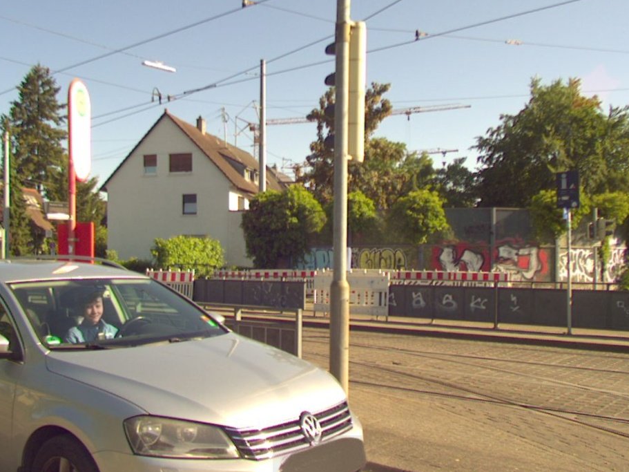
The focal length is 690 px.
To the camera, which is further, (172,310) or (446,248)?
(446,248)

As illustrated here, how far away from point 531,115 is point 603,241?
86.9 feet

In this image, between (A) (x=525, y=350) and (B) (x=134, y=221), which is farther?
(B) (x=134, y=221)

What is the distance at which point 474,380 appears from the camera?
9371mm

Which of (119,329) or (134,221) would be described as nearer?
(119,329)

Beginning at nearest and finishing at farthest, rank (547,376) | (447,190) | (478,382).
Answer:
(478,382) < (547,376) < (447,190)

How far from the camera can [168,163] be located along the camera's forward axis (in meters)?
47.4

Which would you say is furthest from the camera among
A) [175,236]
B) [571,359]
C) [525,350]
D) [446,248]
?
[175,236]

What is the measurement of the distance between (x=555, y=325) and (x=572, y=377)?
4302 millimetres

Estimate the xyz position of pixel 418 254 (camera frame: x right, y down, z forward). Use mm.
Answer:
(4204, 769, 28699)

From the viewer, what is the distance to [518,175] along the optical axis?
5262 centimetres

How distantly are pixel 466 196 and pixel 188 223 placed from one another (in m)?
21.3

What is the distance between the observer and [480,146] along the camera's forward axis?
195ft

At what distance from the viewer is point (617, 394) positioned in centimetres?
851

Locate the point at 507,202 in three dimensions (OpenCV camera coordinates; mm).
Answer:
(13937, -2369, 51901)

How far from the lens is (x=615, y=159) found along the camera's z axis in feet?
172

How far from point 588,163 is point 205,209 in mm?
26633

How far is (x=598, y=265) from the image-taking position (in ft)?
89.8

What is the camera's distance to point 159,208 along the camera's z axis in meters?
47.4

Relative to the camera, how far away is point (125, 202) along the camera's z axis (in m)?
47.9

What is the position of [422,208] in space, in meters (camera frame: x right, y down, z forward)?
(4.27, -1.05, 28.33)

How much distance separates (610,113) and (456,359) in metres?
47.1

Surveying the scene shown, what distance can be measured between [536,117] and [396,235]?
25.2 meters
